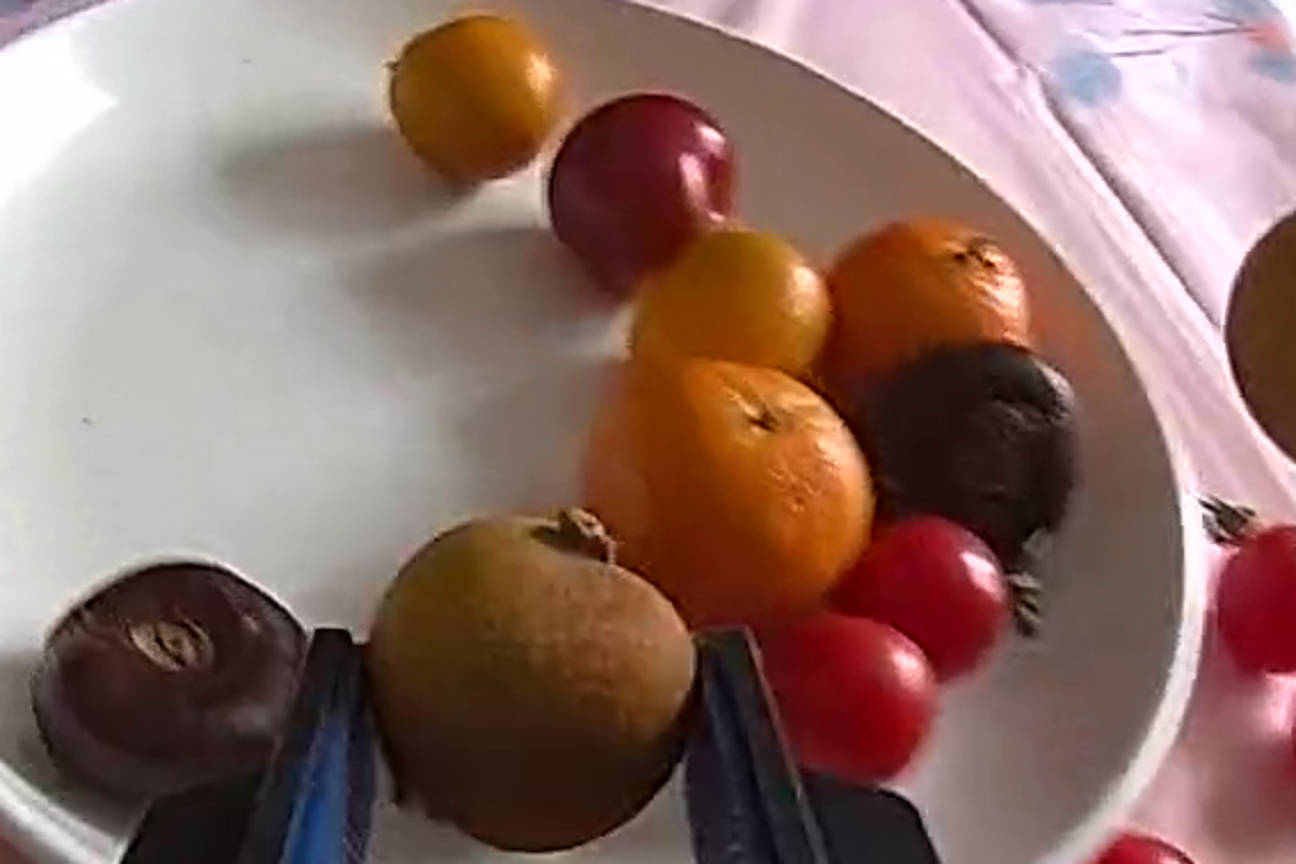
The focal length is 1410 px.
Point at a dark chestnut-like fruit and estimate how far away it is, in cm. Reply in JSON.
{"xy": [970, 428], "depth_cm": 24.2}
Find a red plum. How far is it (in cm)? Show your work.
Pixel: (643, 188)
Opposite edges: (559, 244), (714, 119)
Size in the image = sqrt((714 - 559)^2 + (244 - 119)^2) = 199 px
True size: about 4.1 cm
Distance = focal length * true size / size in the image = 1410 * 4.1 / 199 = 29.1 cm
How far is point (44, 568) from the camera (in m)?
0.219
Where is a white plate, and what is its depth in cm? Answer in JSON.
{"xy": [90, 291], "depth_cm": 26.7}
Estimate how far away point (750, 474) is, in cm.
21.7
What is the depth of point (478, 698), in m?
0.109
